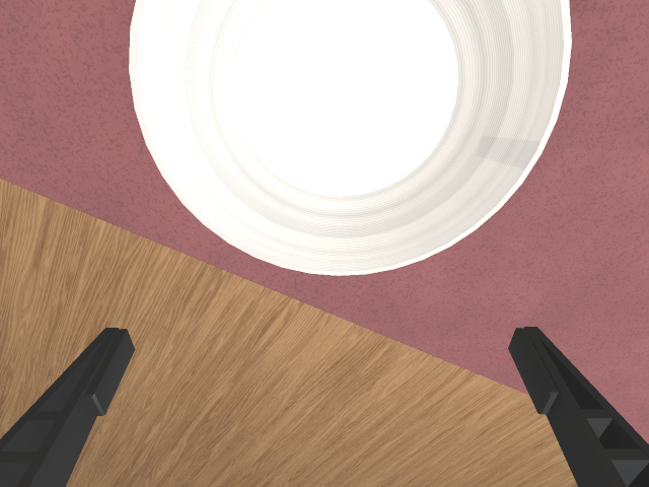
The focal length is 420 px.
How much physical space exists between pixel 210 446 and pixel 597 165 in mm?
1959

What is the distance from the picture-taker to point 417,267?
0.875ft

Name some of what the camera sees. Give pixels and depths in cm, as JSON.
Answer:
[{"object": "plate", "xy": [347, 119], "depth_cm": 20.5}]

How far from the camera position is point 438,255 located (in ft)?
0.86

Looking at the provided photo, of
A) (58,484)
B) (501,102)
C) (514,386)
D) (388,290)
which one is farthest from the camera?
(514,386)

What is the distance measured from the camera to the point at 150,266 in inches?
48.32

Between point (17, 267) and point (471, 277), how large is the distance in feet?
4.49

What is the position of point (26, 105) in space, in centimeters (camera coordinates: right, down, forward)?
(-14.3, -6.6, 20.2)

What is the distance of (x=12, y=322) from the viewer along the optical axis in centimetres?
135.1

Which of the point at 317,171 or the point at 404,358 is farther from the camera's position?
the point at 404,358

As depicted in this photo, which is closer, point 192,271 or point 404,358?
point 192,271

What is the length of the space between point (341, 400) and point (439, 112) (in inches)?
62.63

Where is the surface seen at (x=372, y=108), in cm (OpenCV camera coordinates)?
(2.3, -6.5, 20.2)

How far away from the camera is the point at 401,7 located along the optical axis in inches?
6.97

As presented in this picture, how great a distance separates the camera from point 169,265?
122.7 cm

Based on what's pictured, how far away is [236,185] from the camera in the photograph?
0.708 ft

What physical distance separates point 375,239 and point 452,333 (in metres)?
0.12

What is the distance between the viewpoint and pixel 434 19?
18.0cm
